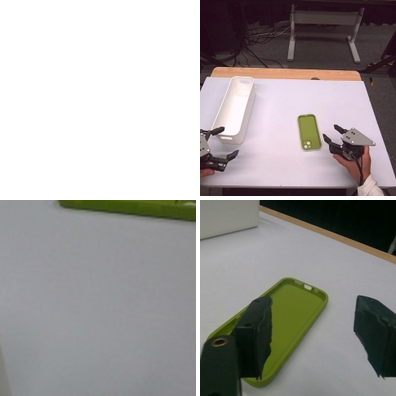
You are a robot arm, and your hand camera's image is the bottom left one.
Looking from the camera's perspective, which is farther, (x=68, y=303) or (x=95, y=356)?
(x=68, y=303)

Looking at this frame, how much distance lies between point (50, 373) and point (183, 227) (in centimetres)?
18.2

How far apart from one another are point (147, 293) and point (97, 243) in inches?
2.94

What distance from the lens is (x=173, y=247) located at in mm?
305

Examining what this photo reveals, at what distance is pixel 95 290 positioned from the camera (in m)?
0.269

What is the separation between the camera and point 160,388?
8.11 inches

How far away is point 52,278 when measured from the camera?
0.281 meters

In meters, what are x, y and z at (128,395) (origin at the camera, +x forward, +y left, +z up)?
(0.203, -0.015, -0.052)

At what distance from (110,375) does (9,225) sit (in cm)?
20.2

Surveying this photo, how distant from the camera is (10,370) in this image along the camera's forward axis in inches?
8.51

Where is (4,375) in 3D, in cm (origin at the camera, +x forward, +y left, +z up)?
(14.4, 3.8, -3.2)

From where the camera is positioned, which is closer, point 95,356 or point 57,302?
point 95,356

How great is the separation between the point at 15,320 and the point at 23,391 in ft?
0.198

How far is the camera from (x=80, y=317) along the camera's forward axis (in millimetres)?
249

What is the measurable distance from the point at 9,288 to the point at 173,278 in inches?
4.76

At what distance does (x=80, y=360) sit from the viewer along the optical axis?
0.726 ft

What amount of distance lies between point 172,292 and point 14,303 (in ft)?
0.364

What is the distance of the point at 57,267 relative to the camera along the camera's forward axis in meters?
0.292

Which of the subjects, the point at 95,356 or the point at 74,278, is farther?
the point at 74,278

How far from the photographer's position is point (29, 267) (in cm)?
29.4

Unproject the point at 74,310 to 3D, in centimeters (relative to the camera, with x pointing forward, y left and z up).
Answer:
(25.4, 1.8, -0.9)
